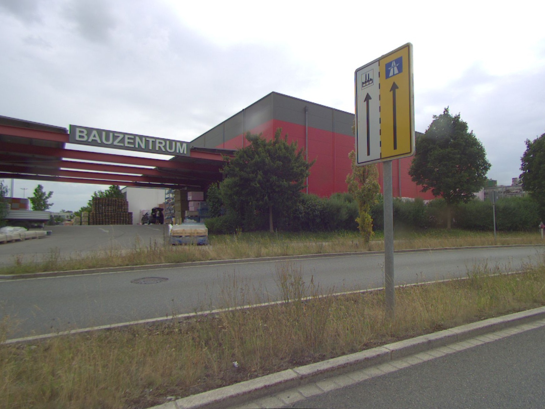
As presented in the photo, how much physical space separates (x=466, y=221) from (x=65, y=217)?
2540 inches

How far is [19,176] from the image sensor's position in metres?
36.8

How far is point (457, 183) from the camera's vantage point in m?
23.3

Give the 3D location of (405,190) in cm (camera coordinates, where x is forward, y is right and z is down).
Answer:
(3908, 1577, -165)

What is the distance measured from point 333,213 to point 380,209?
3.96 meters

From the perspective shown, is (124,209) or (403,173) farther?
(124,209)

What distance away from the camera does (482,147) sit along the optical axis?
77.9 feet

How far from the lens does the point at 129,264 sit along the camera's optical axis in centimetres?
875

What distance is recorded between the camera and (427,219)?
91.6 ft

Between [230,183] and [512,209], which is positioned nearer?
[230,183]

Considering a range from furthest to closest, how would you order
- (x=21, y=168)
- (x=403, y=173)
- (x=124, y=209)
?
1. (x=124, y=209)
2. (x=403, y=173)
3. (x=21, y=168)

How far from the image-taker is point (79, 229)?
77.1ft

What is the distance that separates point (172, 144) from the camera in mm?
24416

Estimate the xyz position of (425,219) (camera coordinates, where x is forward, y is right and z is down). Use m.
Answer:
(27.54, 12.83, 1.22)

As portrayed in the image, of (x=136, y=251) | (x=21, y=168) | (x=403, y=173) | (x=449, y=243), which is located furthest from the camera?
(x=403, y=173)

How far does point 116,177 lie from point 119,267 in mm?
31171

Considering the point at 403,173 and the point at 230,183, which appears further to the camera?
the point at 403,173

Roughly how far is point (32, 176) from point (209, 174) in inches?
754

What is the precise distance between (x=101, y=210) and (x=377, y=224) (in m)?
45.0

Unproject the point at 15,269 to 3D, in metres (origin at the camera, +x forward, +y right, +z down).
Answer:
(7.74, -5.72, 1.39)

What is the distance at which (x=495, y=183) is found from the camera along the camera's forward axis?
4550 cm

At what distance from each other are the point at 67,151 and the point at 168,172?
995 cm

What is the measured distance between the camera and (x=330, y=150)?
32730mm
